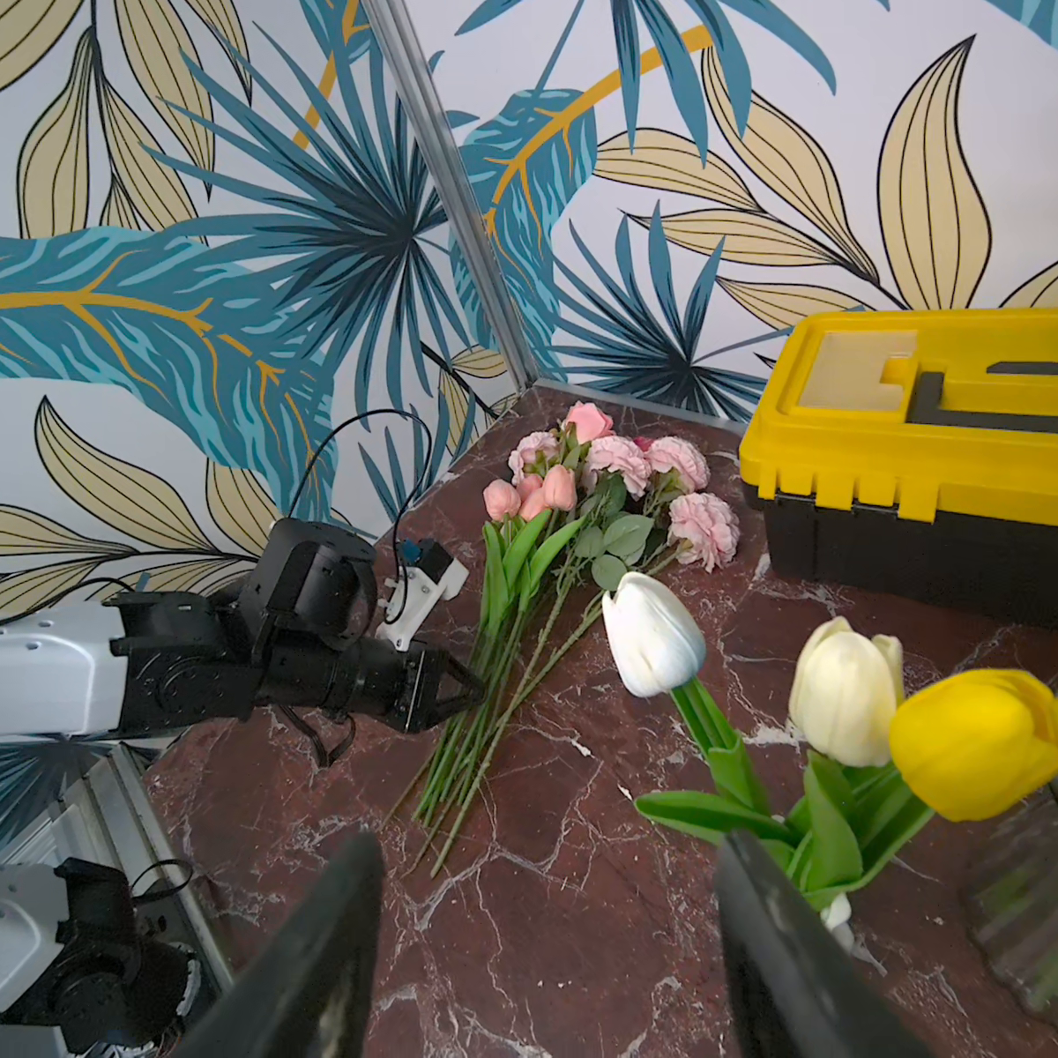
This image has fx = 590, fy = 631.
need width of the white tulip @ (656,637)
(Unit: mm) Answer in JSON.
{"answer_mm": 32}
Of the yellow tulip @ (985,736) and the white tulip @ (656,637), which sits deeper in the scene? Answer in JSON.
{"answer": "white tulip"}
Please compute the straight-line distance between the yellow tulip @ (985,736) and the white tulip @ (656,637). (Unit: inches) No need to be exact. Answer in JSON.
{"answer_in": 4}
